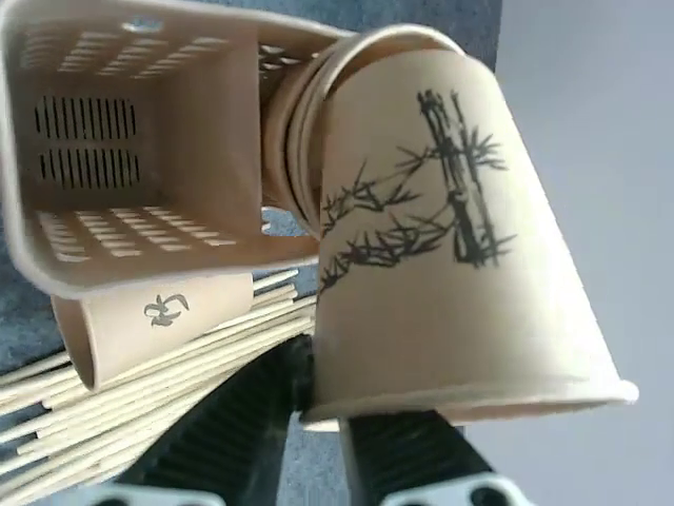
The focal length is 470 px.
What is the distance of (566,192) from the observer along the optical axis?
0.430 meters

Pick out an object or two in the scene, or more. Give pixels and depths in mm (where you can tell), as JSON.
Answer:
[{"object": "stacked cups", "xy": [301, 138]}, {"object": "basket", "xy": [136, 157], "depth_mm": 292}, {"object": "wooden chopsticks", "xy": [158, 405], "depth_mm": 319}]

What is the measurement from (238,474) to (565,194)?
1.381 feet

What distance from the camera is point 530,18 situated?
1.419 ft

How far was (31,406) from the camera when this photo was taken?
0.275 m

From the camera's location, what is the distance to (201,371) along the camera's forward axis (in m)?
0.334

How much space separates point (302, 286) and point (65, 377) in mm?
170

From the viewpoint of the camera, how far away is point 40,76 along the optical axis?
247 mm

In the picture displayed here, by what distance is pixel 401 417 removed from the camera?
0.094 m

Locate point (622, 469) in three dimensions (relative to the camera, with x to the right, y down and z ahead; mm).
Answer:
(255, 199, 438)

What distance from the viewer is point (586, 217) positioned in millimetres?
420

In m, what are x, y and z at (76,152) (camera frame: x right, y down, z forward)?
(-0.154, -0.058, 0.273)

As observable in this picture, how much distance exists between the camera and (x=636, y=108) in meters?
0.374

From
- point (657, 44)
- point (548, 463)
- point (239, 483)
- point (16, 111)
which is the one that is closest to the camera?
point (239, 483)

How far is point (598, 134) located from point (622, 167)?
0.034 metres

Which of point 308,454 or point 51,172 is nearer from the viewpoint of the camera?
point 51,172

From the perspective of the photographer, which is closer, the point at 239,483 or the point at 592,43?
the point at 239,483

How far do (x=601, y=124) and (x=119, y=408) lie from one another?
16.60 inches
